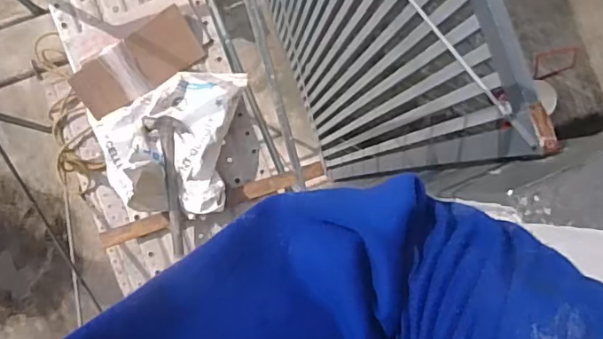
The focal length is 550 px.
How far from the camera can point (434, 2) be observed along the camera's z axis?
83.28 inches

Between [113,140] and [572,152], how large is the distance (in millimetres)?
1376

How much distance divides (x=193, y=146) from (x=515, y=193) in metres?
0.880

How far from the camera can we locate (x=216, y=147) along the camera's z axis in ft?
4.407

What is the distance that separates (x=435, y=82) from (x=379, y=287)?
2.276 metres

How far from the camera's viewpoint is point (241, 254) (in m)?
0.231

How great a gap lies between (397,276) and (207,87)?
1.213 m

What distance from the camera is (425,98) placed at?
2.610 m

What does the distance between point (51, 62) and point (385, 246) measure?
2314mm

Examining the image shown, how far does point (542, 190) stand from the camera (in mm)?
1509

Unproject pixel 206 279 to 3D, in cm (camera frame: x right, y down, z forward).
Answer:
(-3.8, 4.4, 21.9)

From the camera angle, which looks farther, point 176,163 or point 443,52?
point 443,52

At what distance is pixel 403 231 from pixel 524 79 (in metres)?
1.668

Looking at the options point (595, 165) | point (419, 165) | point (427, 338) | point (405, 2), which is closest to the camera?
point (427, 338)

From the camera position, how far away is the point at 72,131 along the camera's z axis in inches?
88.38

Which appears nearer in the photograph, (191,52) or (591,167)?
(191,52)

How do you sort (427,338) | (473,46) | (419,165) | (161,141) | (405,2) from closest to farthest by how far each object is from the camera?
(427,338) → (161,141) → (473,46) → (405,2) → (419,165)

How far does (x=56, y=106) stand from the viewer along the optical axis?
2.252 m

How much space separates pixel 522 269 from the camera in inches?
8.65

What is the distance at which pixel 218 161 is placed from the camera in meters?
1.385

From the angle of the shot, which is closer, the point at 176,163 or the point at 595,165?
the point at 176,163

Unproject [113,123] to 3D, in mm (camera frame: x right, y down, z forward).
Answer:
(-460, -112, 1338)

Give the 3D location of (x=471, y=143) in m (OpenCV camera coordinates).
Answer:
(0.676, -0.104, 2.182)
